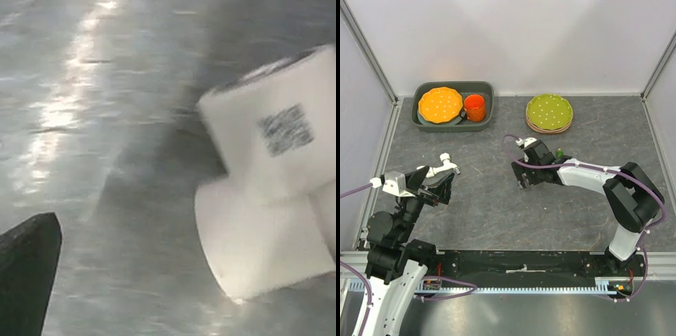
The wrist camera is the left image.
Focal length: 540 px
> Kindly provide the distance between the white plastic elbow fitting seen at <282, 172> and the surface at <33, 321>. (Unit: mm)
70
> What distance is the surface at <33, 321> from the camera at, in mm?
135
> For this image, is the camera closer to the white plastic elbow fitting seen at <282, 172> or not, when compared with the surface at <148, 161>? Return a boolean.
True
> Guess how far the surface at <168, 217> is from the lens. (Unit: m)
0.174
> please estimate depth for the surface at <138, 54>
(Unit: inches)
6.4
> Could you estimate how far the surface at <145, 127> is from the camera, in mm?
167
